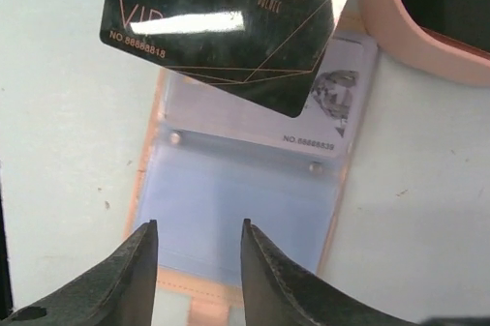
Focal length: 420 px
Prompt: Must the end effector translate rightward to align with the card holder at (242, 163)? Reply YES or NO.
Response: YES.

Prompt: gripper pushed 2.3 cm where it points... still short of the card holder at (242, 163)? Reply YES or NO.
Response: YES.

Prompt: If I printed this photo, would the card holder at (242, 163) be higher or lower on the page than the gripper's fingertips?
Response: The card holder at (242, 163) is higher in the photo.

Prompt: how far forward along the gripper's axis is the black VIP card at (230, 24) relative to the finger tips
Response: It's 0.052 m.

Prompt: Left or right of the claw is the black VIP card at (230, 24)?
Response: Confirmed: right.

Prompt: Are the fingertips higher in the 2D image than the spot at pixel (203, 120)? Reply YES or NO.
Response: NO.

